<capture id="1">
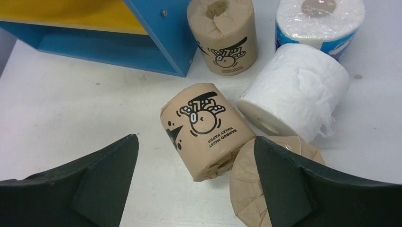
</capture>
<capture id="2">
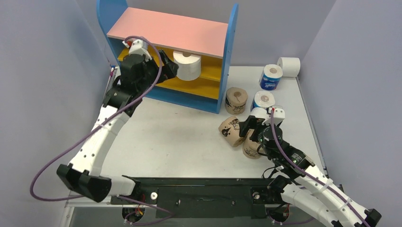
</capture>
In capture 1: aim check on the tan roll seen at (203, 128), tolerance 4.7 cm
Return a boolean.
false

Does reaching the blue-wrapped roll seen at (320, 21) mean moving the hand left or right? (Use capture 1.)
right

